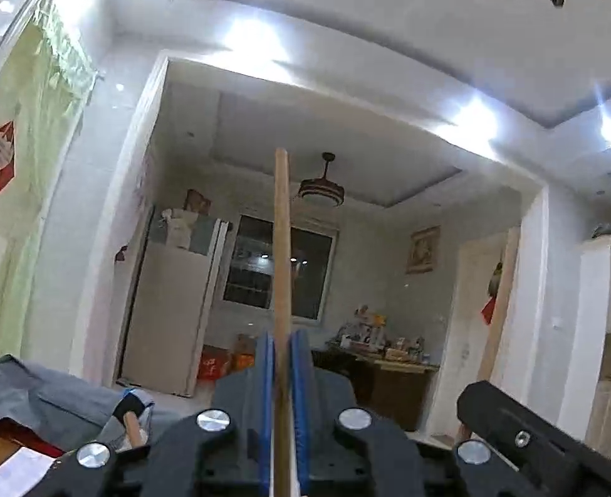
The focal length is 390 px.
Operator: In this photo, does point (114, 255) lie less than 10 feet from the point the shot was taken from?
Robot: Yes
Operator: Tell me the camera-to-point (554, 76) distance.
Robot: Point (554, 76) appears at a camera distance of 6.0 feet.
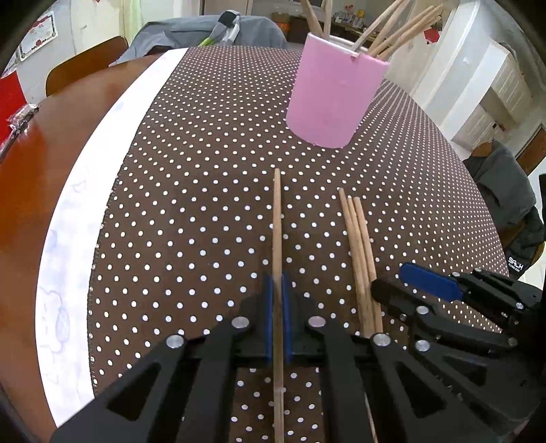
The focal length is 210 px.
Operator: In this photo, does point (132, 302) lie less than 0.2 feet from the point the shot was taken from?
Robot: No
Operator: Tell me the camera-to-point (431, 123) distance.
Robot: Point (431, 123) appears at a camera distance of 1.1 feet.
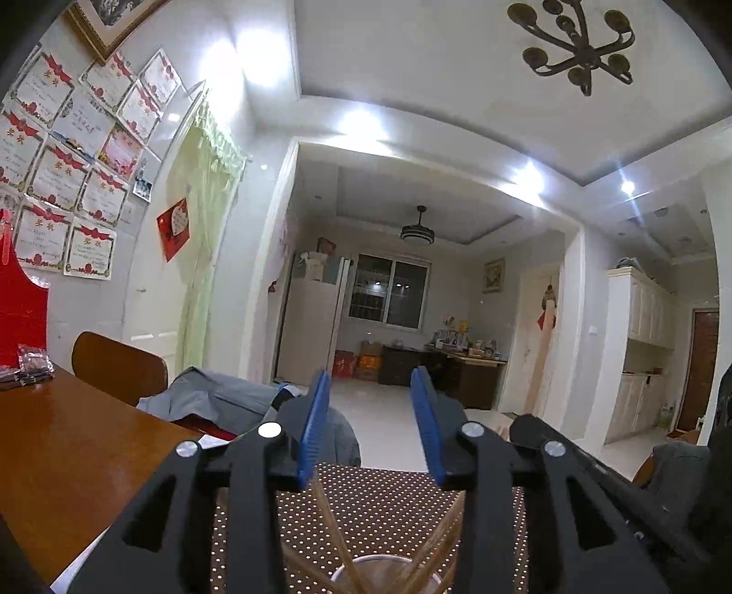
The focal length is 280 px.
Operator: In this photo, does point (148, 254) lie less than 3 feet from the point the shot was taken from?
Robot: No
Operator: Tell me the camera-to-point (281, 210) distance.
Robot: Point (281, 210) appears at a camera distance of 7.0 feet.
